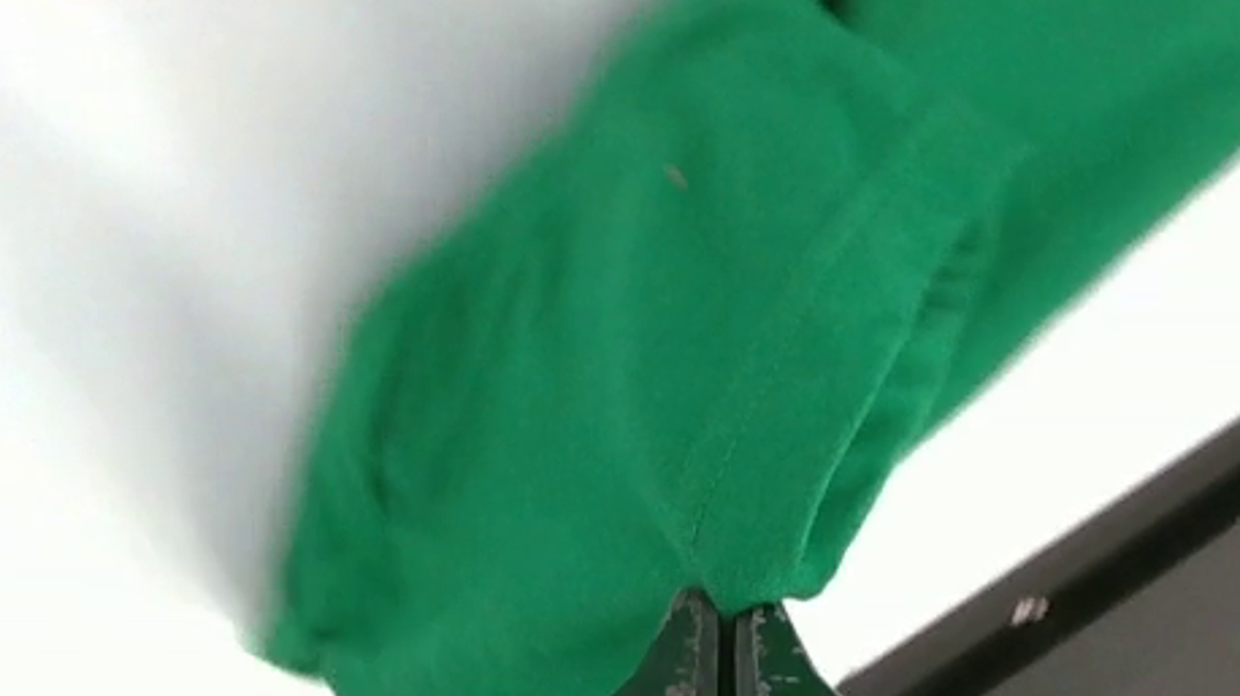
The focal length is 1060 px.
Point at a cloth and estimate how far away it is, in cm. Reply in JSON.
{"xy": [957, 60], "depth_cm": 28.8}
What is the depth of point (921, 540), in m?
0.369
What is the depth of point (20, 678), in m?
0.334
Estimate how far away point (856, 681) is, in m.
0.382
